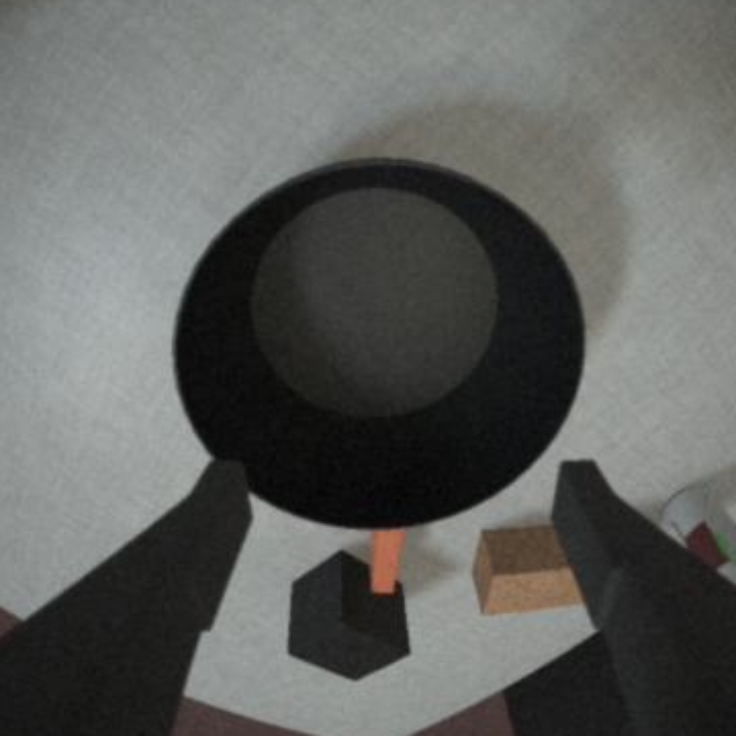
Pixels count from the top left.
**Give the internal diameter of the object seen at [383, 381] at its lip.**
171 mm

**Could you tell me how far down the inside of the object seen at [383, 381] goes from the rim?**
72 mm

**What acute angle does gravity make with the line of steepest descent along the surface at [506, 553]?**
0 deg

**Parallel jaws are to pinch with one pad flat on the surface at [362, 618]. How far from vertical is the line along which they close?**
90 deg

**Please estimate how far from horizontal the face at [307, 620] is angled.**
90 deg

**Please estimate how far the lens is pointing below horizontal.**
61 deg

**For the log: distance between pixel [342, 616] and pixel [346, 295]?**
204 mm

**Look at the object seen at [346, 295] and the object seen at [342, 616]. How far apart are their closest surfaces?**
99 mm

